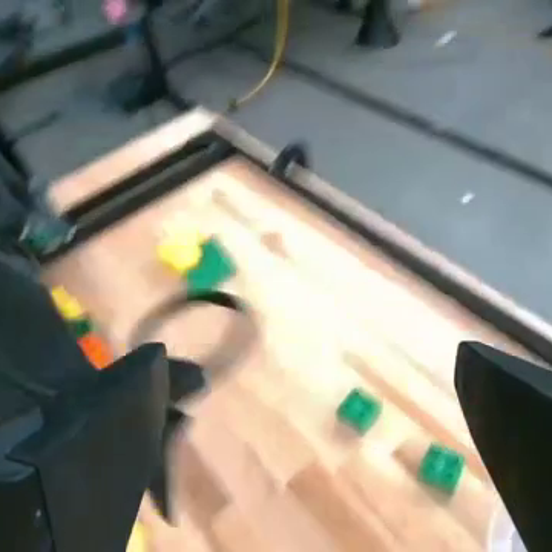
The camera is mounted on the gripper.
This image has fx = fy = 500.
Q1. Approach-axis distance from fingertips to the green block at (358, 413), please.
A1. 12.1 in in the pointing direction.

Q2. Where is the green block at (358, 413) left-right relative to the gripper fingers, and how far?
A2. I'd say 2.9 in to the right.

